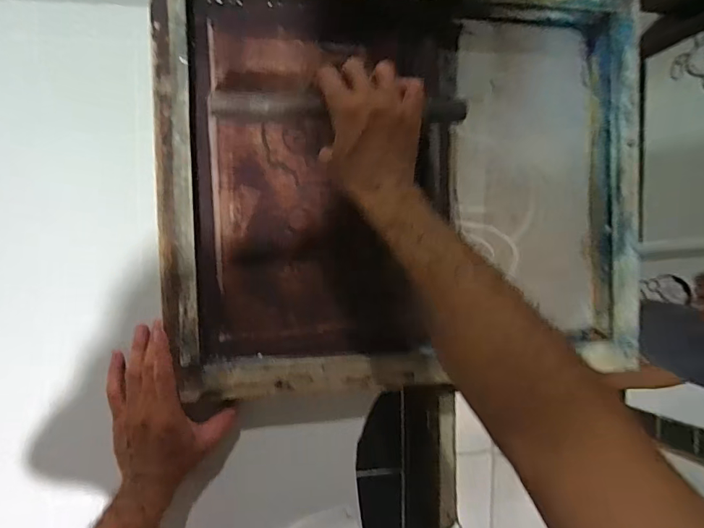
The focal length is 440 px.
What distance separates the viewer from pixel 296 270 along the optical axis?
1.666ft

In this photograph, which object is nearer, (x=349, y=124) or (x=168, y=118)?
(x=349, y=124)

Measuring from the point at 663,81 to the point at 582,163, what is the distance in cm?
103.1

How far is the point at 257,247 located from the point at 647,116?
4.610ft

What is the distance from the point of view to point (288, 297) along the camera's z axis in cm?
50.4

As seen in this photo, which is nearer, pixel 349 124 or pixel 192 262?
pixel 349 124

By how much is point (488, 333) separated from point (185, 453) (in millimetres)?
331

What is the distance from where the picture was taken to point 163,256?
0.437 meters

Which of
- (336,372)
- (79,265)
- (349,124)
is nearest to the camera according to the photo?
(349,124)

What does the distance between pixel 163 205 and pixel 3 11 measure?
27.8 cm

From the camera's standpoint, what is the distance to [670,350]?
52.86 inches

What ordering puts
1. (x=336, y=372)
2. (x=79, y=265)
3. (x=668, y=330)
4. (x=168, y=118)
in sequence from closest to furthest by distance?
(x=168, y=118)
(x=336, y=372)
(x=79, y=265)
(x=668, y=330)

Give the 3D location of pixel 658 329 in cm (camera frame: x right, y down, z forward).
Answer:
(85.5, 19.0, 137.0)

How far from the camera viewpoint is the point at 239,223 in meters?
0.488

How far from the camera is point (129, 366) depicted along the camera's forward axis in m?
0.441

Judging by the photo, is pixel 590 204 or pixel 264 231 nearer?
pixel 264 231

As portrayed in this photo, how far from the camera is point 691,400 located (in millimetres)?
1246

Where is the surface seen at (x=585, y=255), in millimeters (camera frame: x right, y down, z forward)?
(293, -9, 607)

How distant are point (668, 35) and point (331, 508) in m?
1.514

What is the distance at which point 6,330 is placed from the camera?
493 millimetres

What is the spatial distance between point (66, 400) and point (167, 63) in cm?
37.1

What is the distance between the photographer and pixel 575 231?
0.614m

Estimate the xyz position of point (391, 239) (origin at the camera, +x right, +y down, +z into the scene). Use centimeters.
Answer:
(3.0, -2.0, 38.1)
